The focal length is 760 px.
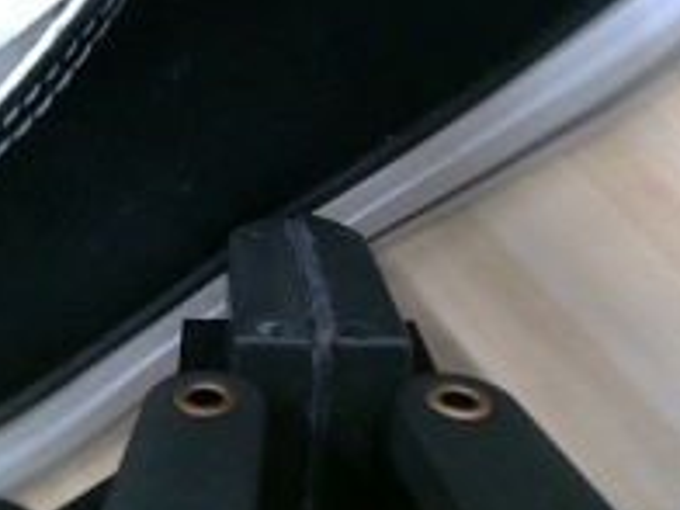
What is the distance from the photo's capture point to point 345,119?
125mm

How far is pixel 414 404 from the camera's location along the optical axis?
0.075 m

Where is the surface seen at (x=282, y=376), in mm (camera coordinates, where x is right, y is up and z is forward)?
(-6, -13, 80)

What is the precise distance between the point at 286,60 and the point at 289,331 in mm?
68

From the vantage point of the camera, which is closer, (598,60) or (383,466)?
(383,466)

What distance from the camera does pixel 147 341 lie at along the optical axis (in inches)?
4.82

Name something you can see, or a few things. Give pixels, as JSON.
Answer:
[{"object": "sneaker", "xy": [1, 202]}]

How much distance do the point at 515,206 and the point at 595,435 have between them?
1.61 inches

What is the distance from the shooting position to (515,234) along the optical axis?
0.461ft

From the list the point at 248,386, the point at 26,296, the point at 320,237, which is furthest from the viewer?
the point at 26,296

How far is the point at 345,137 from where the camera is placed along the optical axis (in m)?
0.126

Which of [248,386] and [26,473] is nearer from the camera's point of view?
[248,386]

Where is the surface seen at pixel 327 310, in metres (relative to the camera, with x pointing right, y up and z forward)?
(-0.002, -0.006, 0.085)

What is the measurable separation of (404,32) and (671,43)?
0.148 feet

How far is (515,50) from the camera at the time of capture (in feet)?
0.435

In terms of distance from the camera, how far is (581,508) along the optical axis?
0.205 feet

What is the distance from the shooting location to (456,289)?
13.7cm
